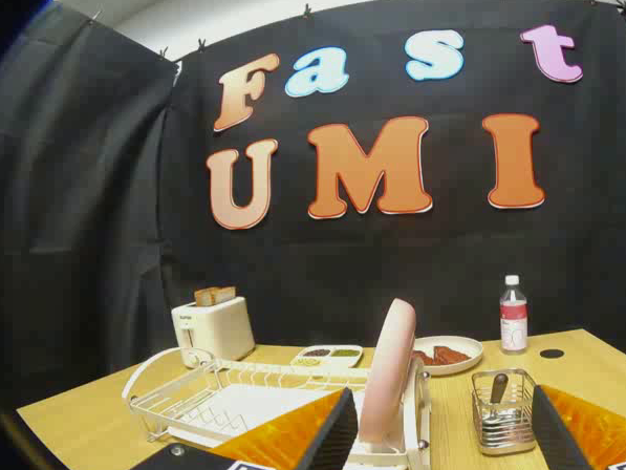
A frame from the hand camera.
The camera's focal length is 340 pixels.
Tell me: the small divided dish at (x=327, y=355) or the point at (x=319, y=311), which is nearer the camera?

small divided dish at (x=327, y=355)

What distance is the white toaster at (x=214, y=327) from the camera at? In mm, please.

717

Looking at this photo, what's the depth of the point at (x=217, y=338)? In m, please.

0.717

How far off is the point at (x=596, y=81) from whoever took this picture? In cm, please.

67.2

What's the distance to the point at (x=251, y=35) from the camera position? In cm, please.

118.7

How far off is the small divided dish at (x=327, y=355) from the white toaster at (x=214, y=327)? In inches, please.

10.4

